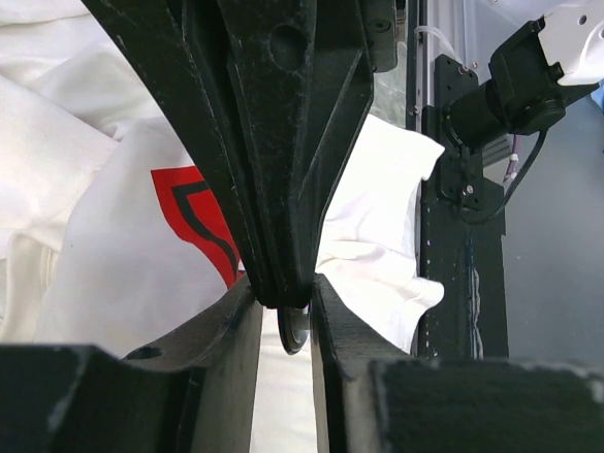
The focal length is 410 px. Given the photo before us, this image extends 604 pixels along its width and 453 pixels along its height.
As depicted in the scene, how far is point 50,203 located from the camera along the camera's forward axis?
248 mm

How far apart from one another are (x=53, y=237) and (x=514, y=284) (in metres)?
0.46

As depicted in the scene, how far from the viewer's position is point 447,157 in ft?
1.49

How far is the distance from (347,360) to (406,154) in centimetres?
36.0

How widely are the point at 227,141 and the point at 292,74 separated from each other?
2.3 centimetres

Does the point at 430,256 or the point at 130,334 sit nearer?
the point at 130,334

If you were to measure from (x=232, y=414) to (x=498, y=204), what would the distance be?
1.566 feet

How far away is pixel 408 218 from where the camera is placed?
42.2 cm

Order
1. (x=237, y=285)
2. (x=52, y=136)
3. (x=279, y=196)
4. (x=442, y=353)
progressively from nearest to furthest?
(x=279, y=196) < (x=237, y=285) < (x=52, y=136) < (x=442, y=353)

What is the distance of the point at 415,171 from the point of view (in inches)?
16.34

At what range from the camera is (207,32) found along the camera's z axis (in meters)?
0.08

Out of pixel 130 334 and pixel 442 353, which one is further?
pixel 442 353

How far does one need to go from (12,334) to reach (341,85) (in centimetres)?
22.5

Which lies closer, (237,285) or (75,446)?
(75,446)

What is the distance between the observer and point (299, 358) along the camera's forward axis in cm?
31.7

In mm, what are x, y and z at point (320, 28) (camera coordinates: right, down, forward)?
(5, -51, 105)

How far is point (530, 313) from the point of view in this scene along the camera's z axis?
46.7 cm

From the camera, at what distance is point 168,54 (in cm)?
8.2

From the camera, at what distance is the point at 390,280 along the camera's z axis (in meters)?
0.35

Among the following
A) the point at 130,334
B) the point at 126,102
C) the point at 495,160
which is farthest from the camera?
the point at 495,160

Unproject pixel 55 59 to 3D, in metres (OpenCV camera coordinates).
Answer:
(-0.173, -0.117, 0.282)

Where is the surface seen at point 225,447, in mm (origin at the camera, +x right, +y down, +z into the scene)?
(-14, 41, 74)

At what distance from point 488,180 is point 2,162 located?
1.567 feet
